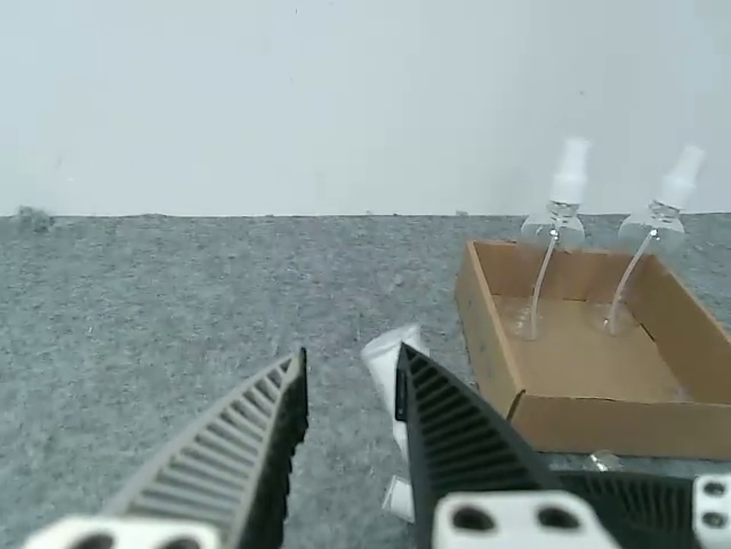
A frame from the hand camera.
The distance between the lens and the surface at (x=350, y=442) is 12.2 inches.
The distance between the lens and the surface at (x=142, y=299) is 15.7 inches.
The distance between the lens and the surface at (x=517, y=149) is 20.5 inches.
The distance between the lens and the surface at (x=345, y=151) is 19.4 inches.
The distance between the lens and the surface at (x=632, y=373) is 15.0 inches.
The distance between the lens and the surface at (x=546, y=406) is 11.3 inches.
